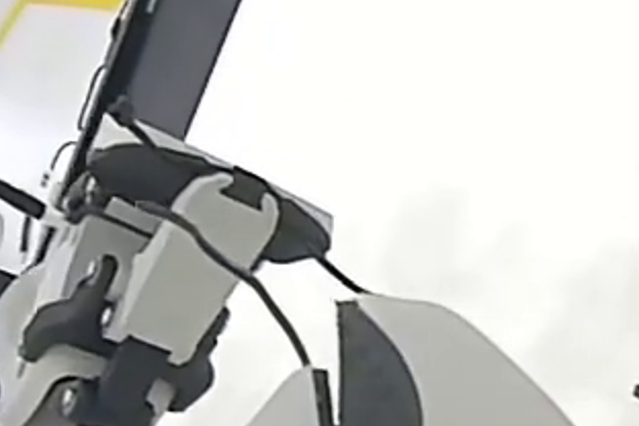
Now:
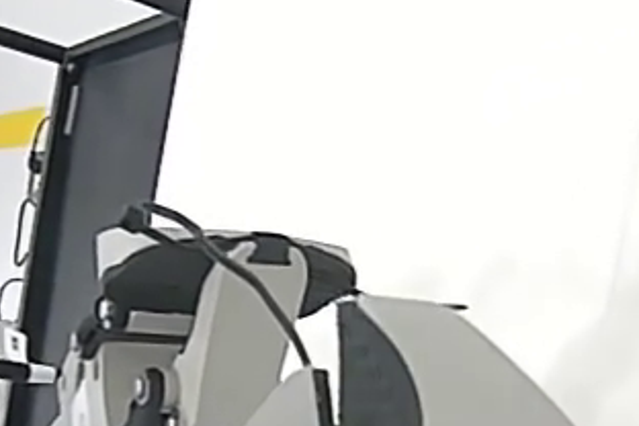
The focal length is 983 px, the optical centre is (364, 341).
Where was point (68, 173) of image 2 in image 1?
[142, 49]
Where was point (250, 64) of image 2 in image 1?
out of view
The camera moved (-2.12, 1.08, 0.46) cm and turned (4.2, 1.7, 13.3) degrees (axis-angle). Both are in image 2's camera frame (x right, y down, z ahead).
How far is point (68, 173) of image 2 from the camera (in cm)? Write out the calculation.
Same point in image 1: (142, 49)
Lens distortion: too large to triangulate
Estimated depth ~ 129.1 cm
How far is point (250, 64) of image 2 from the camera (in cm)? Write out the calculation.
Same point in image 1: out of view, so can't triangulate
Estimated depth ~ 54.0 cm
